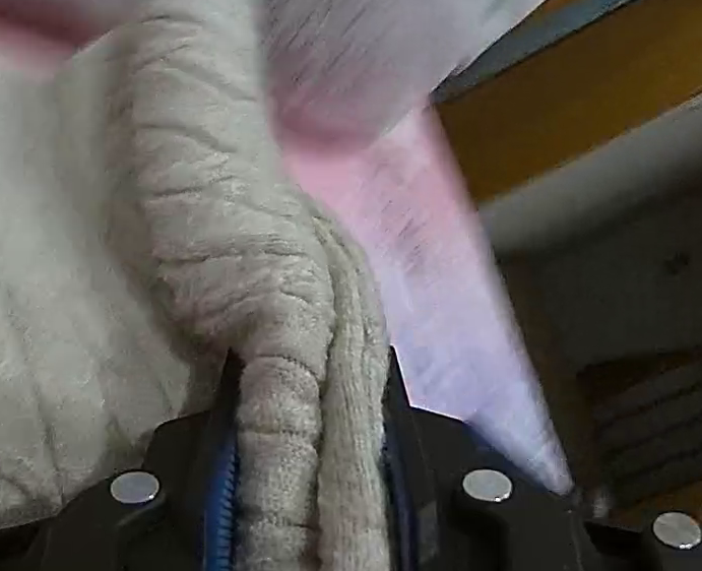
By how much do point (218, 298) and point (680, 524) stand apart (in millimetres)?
82

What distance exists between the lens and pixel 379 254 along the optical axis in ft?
1.17

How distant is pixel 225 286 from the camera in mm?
109

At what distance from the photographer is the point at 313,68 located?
10.20 inches

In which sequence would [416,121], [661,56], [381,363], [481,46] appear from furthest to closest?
[661,56] → [416,121] → [481,46] → [381,363]

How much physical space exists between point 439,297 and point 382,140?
0.11 meters

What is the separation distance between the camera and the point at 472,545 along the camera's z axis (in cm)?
7.7

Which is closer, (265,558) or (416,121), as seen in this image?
(265,558)

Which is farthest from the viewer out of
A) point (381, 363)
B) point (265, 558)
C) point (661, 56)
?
point (661, 56)

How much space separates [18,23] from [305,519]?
18.0 centimetres

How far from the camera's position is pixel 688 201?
10.554 ft

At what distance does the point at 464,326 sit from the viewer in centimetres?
43.5

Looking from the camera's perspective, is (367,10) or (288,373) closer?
(288,373)

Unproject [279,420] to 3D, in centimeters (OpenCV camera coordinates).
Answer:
(-1.1, 2.1, 9.7)

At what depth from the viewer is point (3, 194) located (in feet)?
0.40

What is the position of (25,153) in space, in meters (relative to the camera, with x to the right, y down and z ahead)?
(-0.075, -0.029, 0.129)

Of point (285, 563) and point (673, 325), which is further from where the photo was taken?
point (673, 325)

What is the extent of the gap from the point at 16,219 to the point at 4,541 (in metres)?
0.07

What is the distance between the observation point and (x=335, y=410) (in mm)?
99

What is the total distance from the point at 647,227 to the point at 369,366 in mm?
3685

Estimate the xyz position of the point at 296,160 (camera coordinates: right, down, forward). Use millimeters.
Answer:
(-28, -63, 313)

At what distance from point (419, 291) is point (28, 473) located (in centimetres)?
30.8

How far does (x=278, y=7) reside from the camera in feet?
0.70
